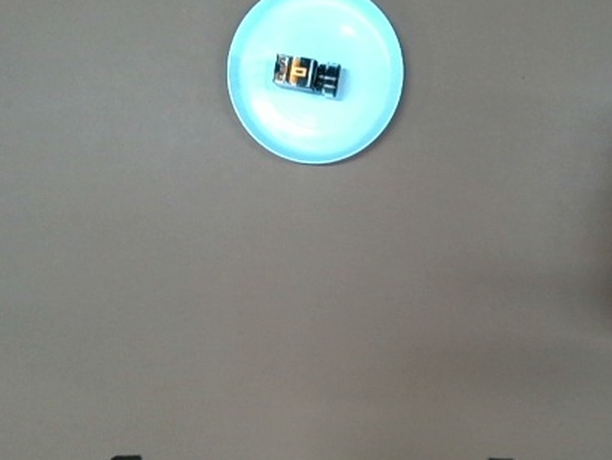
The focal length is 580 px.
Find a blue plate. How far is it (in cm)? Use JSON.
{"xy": [322, 21], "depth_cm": 60.7}
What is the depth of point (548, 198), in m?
0.634
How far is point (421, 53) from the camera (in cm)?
61.6
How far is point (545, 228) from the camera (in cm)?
64.0
